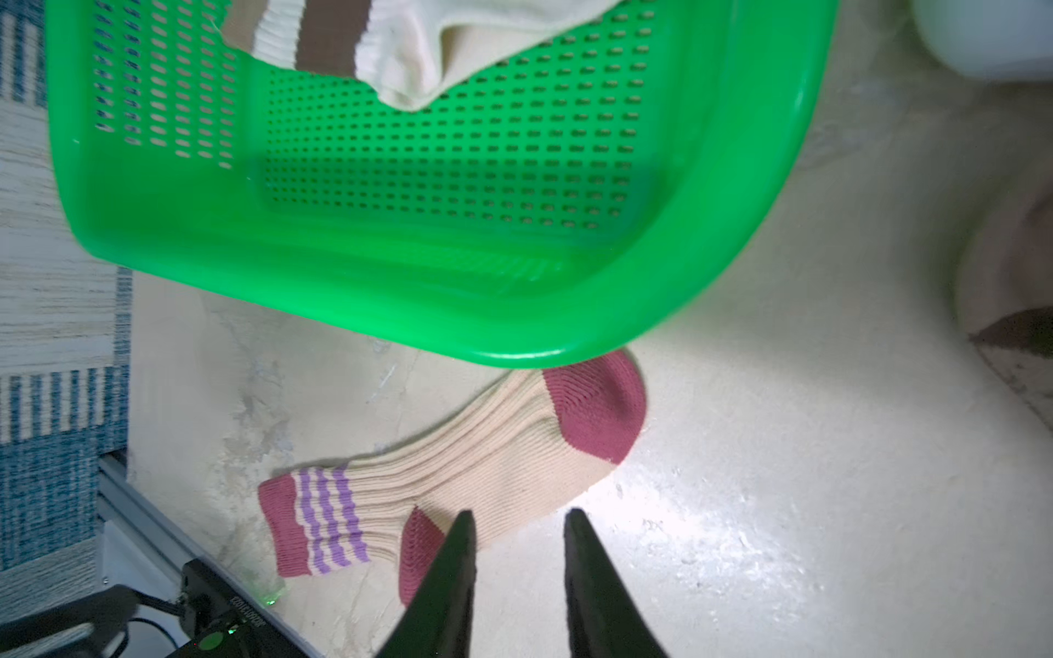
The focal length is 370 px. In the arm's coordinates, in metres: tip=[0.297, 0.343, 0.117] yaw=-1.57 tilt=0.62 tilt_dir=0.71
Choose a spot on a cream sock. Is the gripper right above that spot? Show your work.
Cream sock: pixel (546, 432)
Where the gripper would land: (602, 438)
Offset right in the image: about -0.033 m
Offset up in the image: about -0.004 m
Image right, in the arm's axes = (cos(yaw), sin(yaw)) = (cos(-1.57), sin(-1.57)) = (0.001, -1.000)
Image up, in the arm's axes = (-sin(yaw), cos(yaw)) = (1.000, 0.001)
Move = offset right * image right + offset up * image up = -0.033 * (0.001, -1.000) + (-0.004) * (1.000, 0.001) = (-0.004, 0.033) m
Target = tip + move = (0.297, 0.343) + (-0.004, 0.033) = (0.293, 0.376) m
Distance to move = sqrt((-0.004)^2 + 0.033^2) = 0.033 m
Lined up (within 0.02 m)? 0.033 >= 0.02, so no
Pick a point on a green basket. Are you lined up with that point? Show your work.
Green basket: pixel (502, 227)
Where the gripper would land: (602, 438)
Offset right in the image: about -0.054 m
Offset up in the image: about 0.100 m
Image right, in the arm's axes = (cos(yaw), sin(yaw)) = (cos(-1.57), sin(-1.57)) = (0.001, -1.000)
Image up, in the arm's axes = (-sin(yaw), cos(yaw)) = (1.000, 0.001)
Move = offset right * image right + offset up * image up = -0.054 * (0.001, -1.000) + 0.100 * (1.000, 0.001) = (0.100, 0.054) m
Target = tip + move = (0.297, 0.343) + (0.100, 0.054) = (0.397, 0.397) m
Distance to move = sqrt(0.100^2 + 0.054^2) = 0.114 m
Lined up (within 0.02 m)? 0.114 >= 0.02, so no
